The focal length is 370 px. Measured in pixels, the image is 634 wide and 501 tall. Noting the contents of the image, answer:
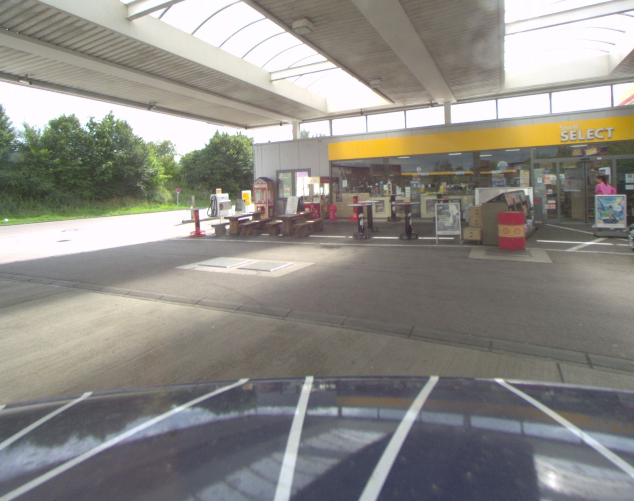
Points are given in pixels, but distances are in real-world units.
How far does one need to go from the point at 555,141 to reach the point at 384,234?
6929 mm

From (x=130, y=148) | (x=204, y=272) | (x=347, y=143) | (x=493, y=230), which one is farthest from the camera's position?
(x=130, y=148)

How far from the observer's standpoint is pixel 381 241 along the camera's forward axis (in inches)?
468

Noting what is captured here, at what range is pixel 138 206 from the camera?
31967mm

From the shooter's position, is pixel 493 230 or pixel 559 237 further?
pixel 559 237

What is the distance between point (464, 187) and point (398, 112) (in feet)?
19.8

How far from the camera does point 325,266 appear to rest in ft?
28.6

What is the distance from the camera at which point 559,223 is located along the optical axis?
44.0 ft

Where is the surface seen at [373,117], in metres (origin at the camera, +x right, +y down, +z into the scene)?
(2.55, -6.03, 16.10)

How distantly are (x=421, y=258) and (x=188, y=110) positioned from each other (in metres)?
11.0

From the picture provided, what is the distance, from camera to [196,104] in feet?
42.9

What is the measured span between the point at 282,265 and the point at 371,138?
30.8 ft

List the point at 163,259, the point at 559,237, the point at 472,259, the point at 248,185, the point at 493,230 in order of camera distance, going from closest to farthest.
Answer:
1. the point at 472,259
2. the point at 493,230
3. the point at 163,259
4. the point at 559,237
5. the point at 248,185

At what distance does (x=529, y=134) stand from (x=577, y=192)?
11.7 feet

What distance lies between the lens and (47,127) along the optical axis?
2632 cm

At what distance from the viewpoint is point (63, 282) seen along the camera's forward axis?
769cm

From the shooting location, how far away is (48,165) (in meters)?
26.5

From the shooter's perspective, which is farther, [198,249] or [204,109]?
[204,109]

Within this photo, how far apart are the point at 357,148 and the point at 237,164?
28173mm

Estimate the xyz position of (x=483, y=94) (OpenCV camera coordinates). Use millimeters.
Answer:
(6185, -5801, 13128)

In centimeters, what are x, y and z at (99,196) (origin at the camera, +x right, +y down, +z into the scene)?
(-1830, -453, 3032)

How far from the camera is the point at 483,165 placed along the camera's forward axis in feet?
70.6

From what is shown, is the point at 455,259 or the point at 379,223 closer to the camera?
the point at 455,259
